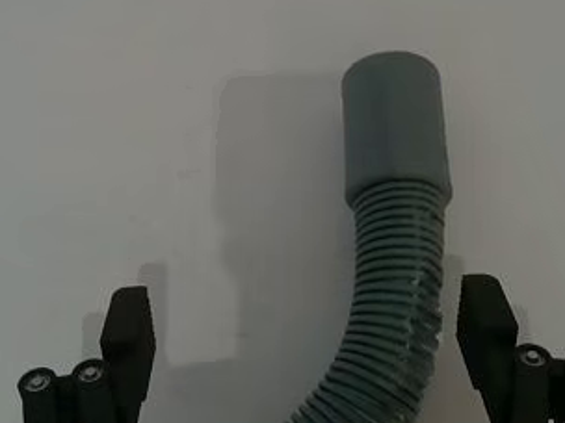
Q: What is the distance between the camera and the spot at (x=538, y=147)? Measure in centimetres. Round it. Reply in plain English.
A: Along the camera's viewing axis, the spot at (x=538, y=147) is 22 centimeters out.
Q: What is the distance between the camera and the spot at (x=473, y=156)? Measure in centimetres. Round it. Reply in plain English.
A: Along the camera's viewing axis, the spot at (x=473, y=156) is 22 centimeters out.
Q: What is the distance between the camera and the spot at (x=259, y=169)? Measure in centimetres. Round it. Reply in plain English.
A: Along the camera's viewing axis, the spot at (x=259, y=169) is 23 centimeters out.
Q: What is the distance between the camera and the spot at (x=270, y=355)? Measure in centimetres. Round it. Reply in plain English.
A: Along the camera's viewing axis, the spot at (x=270, y=355) is 21 centimeters out.
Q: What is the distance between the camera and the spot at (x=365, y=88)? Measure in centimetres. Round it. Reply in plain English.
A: Along the camera's viewing axis, the spot at (x=365, y=88) is 18 centimeters out.
